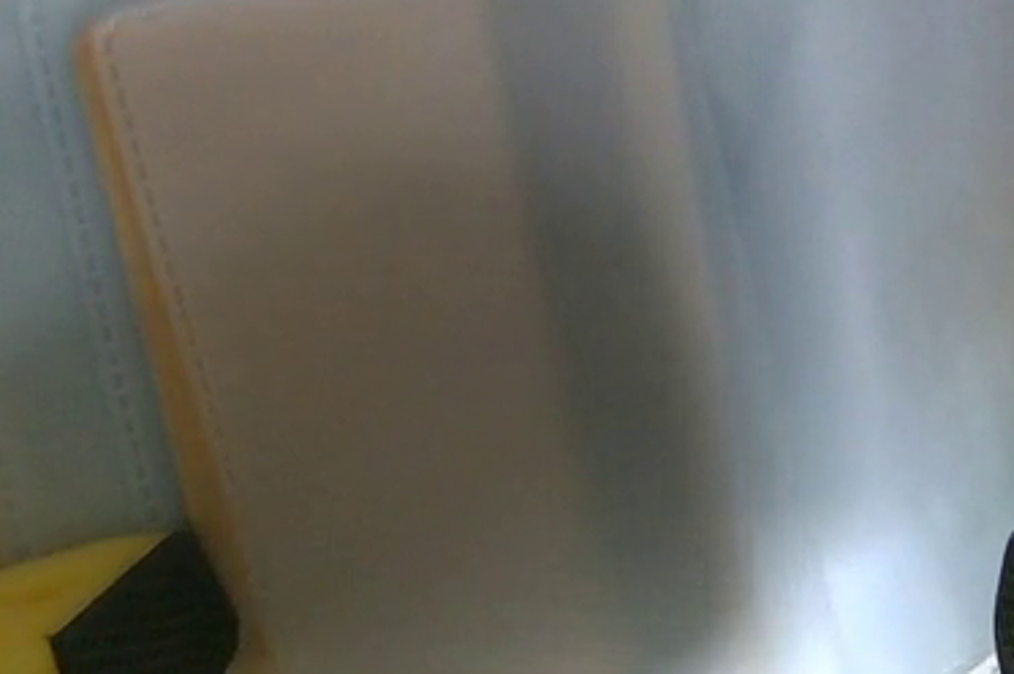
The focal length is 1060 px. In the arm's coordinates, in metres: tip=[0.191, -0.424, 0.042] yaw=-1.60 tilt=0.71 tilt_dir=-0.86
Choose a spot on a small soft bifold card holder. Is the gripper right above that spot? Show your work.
Small soft bifold card holder: at (593, 297)
Spot straight below the gripper: (539, 544)
Error right in the image ≈ 0.006 m
Error up in the image ≈ 0.024 m
Image right, in the arm's axes = (cos(yaw), sin(yaw)) = (cos(-1.60), sin(-1.60)) = (-0.029, -1.000)
Image up, in the arm's axes = (-sin(yaw), cos(yaw)) = (1.000, -0.029)
Move = error right * image right + error up * image up = 0.006 * (-0.029, -1.000) + 0.024 * (1.000, -0.029) = (0.024, -0.007) m
New position = tip + move = (0.191, -0.424) + (0.024, -0.007) = (0.215, -0.431) m
Distance to move = sqrt(0.024^2 + (-0.007)^2) = 0.025 m
Lined up (within 0.02 m)? 0.025 >= 0.02, so no
